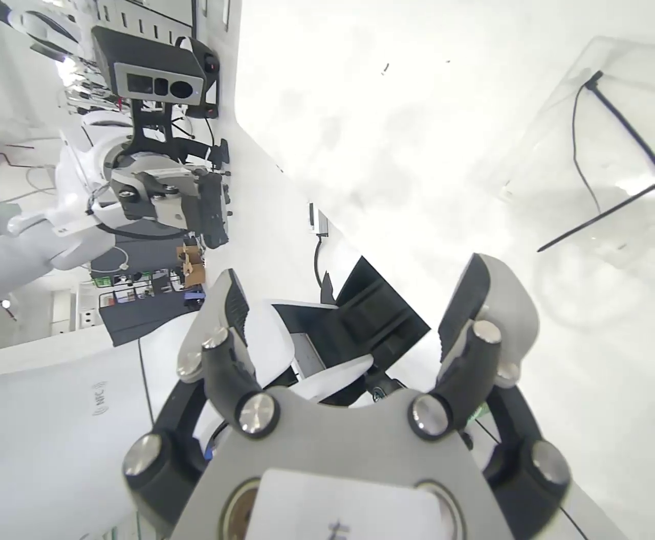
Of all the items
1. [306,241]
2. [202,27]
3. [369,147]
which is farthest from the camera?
[202,27]

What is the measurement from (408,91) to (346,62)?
117mm

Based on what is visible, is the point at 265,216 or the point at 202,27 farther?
the point at 202,27

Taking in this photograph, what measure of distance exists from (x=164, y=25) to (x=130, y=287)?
11.856 ft

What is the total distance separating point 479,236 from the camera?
216mm

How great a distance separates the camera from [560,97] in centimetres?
16.4

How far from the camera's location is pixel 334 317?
766mm

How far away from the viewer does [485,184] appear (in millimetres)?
205

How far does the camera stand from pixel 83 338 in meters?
3.613

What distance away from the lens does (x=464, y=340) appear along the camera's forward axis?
0.231ft

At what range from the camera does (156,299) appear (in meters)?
3.802

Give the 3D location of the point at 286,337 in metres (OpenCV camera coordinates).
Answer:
(-0.109, 0.153, 0.409)

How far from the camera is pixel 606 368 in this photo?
16.6cm

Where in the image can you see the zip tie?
(620, 117)

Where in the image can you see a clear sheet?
(542, 128)

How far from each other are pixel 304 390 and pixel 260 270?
216.2 cm

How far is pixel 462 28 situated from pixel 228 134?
9.467 feet

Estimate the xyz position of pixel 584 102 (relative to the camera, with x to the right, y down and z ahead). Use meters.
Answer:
(0.162, -0.103, 0.156)

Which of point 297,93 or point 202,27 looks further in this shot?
point 202,27
